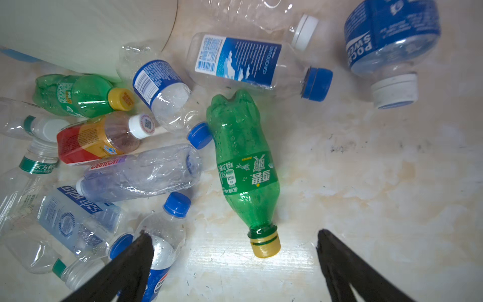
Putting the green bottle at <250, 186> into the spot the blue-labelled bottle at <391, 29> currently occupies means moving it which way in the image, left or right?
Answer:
right
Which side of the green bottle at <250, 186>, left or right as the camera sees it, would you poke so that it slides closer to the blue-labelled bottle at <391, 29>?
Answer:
left
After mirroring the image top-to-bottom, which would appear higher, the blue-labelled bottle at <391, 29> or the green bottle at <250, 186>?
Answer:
the green bottle
